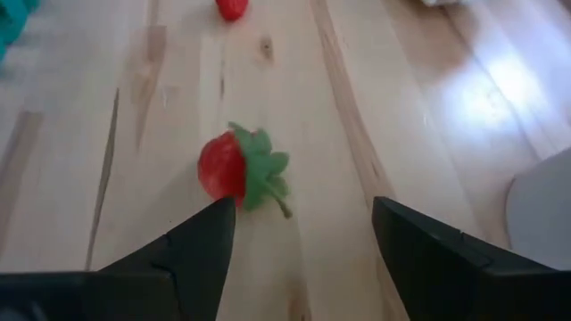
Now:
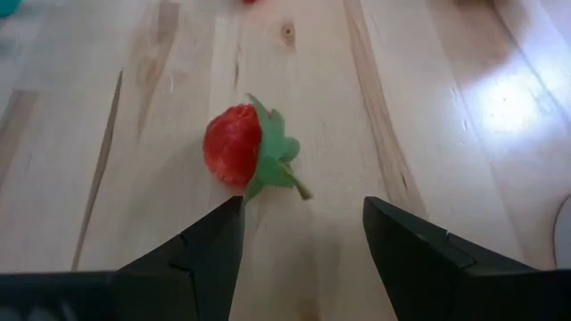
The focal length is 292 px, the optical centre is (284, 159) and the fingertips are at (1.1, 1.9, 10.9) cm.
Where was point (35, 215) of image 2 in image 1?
[47, 222]
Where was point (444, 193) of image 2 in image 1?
[411, 179]
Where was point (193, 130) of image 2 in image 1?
[187, 141]
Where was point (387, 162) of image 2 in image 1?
[360, 156]
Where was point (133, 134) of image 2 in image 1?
[132, 146]
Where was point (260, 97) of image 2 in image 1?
[245, 106]
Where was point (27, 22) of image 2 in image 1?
[27, 50]
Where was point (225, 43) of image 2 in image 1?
[210, 59]
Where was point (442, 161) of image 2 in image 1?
[408, 152]
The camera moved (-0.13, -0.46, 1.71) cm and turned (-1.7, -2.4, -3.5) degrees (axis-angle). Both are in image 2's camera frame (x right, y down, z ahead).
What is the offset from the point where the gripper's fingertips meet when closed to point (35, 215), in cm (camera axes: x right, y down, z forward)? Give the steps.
Same point in image 1: (47, 222)
Lens distortion: small
Corrected for the turn = (47, 222) rotated by (1.7, 2.4, 3.5) degrees = (65, 197)
Parallax in x = 65 - 35 = 30 px
Pixels from centre = 65 - 284 = -219 px
Depth = (focal length * move right - pixels from centre * move ahead) / parallax = (292 * (-0.13) - (-219) * 1.71) / 30 = (-37.96 - (-374.49)) / 30 = 336.53 / 30 = 11.2 cm
Right of the camera ~ -9.7 cm
Down from the camera ~ 2.2 cm
From the fingertips = (right, down, depth) - fingertips = (-9.7, 2.2, 11.2) - (1.1, 1.9, 10.9) = (-10.8, 0.3, 0.3) cm
Between the fingers? no
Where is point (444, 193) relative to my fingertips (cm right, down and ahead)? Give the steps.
Same point in image 1: (411, 179)
Lens distortion: small
Corrected for the turn = (411, 179) rotated by (1.7, 2.4, 3.5) degrees = (424, 179)
Parallax in x = 424 - 444 = -20 px
Pixels from centre = 424 - 284 = 140 px
Depth = (focal length * move right - pixels from centre * move ahead) / parallax = (292 * (-0.13) - 140 * 1.71) / (-20) = (-37.96 - 239.4) / (-20) = -277.36 / (-20) = 13.9 cm
Right of the camera = (x - centre x) * depth / focal length = (444 - 284) * 13.9 / 292 = 7.6 cm
Down from the camera = (y - centre y) * depth / focal length = (193 - 159) * 13.9 / 292 = 1.6 cm
From the fingertips = (right, down, depth) - fingertips = (7.6, 1.6, 13.9) - (1.1, 1.9, 10.9) = (6.5, -0.3, 3.0) cm
Between the fingers? no
